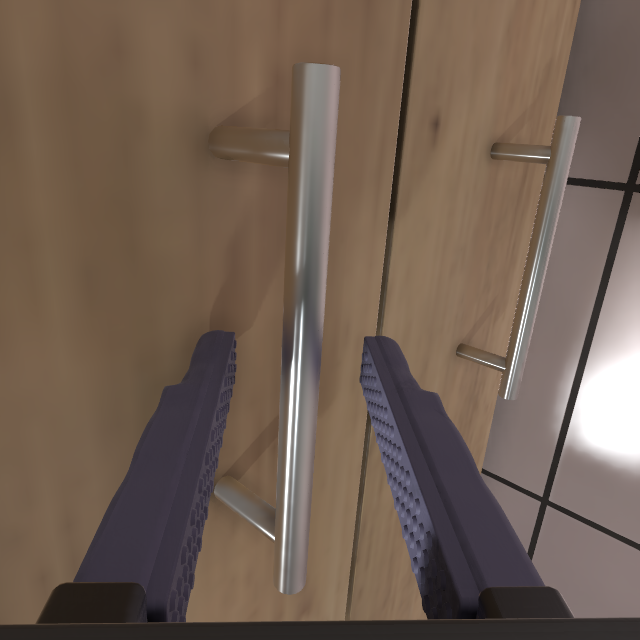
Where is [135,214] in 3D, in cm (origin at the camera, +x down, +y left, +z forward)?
(-2.9, 5.1, 13.9)

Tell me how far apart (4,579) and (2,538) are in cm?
1.4

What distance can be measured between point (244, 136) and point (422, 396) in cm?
8.5

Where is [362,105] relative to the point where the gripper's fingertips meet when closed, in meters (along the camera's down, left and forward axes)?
(-0.096, -0.024, 0.029)

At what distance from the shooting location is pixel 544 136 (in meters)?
0.35

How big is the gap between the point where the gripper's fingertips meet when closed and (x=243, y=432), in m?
0.05

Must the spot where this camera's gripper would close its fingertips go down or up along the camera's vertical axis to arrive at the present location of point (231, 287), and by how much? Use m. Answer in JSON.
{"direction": "up", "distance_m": 0.023}

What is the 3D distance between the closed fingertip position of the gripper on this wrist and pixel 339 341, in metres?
0.07

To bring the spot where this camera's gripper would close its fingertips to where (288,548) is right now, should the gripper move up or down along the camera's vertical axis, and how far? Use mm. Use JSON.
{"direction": "down", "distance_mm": 65}

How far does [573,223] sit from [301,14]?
36.0cm

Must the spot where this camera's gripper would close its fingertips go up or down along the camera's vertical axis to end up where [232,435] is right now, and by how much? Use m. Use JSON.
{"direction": "down", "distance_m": 0.032}

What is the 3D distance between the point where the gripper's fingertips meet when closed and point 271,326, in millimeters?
30

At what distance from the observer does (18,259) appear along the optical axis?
4.71 inches

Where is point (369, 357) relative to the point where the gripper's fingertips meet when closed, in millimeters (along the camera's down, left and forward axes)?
(-1, -22, -13)

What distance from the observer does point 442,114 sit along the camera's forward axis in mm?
242

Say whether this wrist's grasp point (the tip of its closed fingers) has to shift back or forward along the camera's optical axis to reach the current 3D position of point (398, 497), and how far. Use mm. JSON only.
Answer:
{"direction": "back", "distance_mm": 55}

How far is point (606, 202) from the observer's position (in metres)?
0.42

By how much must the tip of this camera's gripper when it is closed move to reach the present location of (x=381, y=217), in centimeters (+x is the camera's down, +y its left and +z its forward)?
(-5.9, -3.5, 6.0)

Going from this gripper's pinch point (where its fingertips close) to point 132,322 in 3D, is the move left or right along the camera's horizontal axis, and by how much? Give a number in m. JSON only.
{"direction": "left", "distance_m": 0.048}

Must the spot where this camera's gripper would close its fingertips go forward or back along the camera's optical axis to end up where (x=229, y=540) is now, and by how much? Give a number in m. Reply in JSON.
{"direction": "forward", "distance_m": 0.043}
